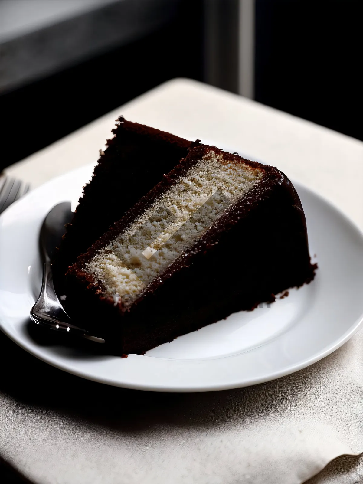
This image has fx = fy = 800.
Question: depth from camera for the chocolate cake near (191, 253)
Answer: I'd estimate 32.0 cm.

